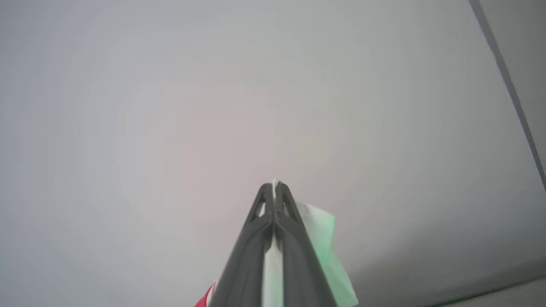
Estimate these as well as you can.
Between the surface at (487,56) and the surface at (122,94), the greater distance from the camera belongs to the surface at (122,94).
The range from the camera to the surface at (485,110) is thirty centimetres.
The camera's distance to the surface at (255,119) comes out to thirty-eight centimetres.
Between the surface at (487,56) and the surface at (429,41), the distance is seven centimetres.
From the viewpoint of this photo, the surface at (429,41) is twenty-nine centimetres away.
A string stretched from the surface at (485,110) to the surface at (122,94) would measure sixty-one centimetres.
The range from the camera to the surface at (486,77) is twenty-seven centimetres.
